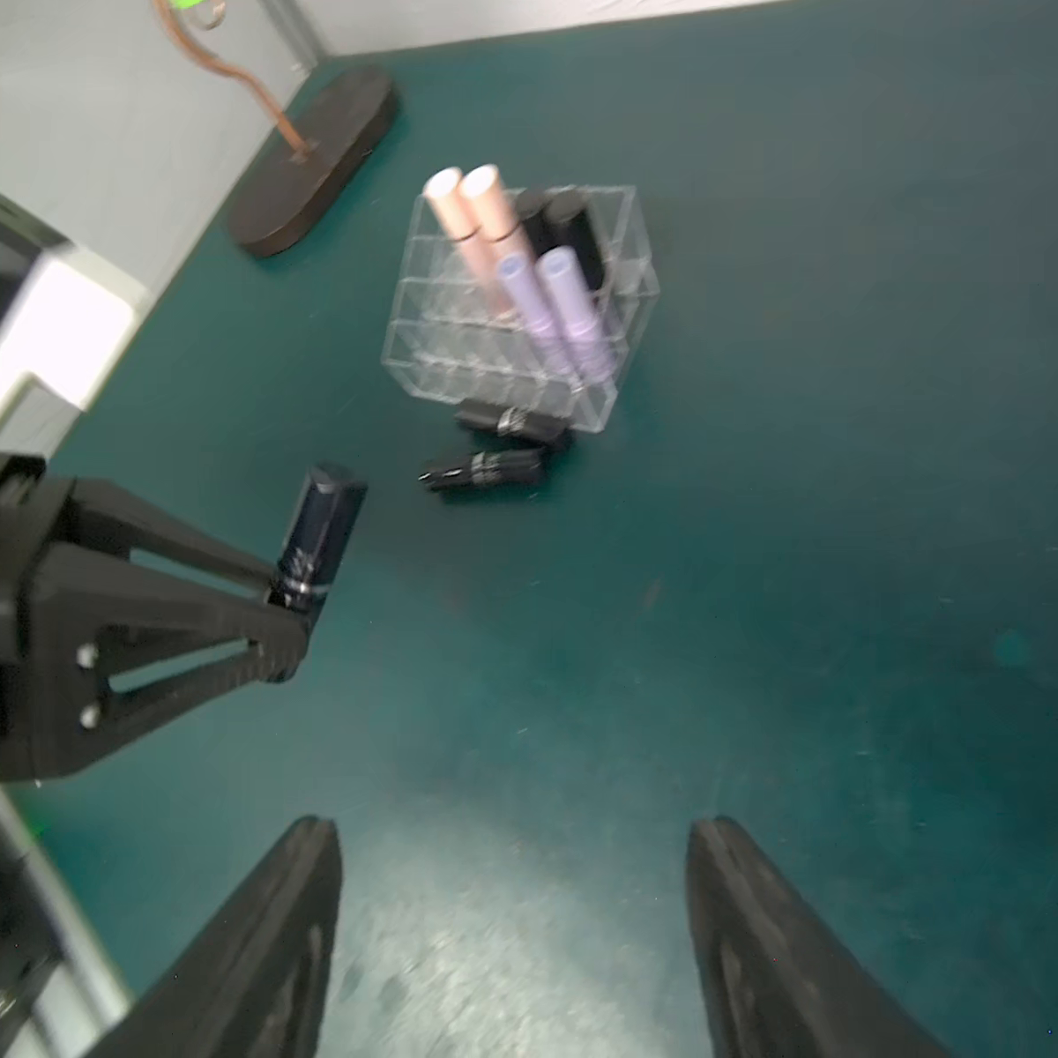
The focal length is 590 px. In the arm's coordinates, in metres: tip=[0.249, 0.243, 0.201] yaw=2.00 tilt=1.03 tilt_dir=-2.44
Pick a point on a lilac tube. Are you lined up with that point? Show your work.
Lilac tube: pixel (561, 270)
Spot straight below the gripper: (688, 867)
Offset right in the image ≈ -0.013 m
Offset up in the image ≈ 0.241 m
Image right, in the arm's axes = (cos(yaw), sin(yaw)) = (cos(2.00), sin(2.00)) = (-0.416, 0.909)
Image up, in the arm's axes = (-sin(yaw), cos(yaw)) = (-0.909, -0.416)
Move = offset right · image right + offset up · image up = -0.013 · (-0.416, 0.909) + 0.241 · (-0.909, -0.416) = (-0.214, -0.112) m
Target = tip + move = (0.249, 0.243) + (-0.214, -0.112) = (0.035, 0.131) m
Distance to move = √((-0.214)² + (-0.112)²) = 0.242 m
Lined up (within 0.02 m)? 0.242 ≥ 0.02, so no
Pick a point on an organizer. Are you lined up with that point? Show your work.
Organizer: pixel (508, 368)
Spot straight below the gripper: (688, 867)
Offset right in the image ≈ -0.075 m
Offset up in the image ≈ 0.267 m
Image right, in the arm's axes = (cos(yaw), sin(yaw)) = (cos(2.00), sin(2.00)) = (-0.416, 0.909)
Image up, in the arm's axes = (-sin(yaw), cos(yaw)) = (-0.909, -0.416)
Move = offset right · image right + offset up · image up = -0.075 · (-0.416, 0.909) + 0.267 · (-0.909, -0.416) = (-0.212, -0.179) m
Target = tip + move = (0.249, 0.243) + (-0.212, -0.179) = (0.037, 0.064) m
Distance to move = √((-0.212)² + (-0.179)²) = 0.277 m
Lined up (within 0.02 m)? 0.277 ≥ 0.02, so no
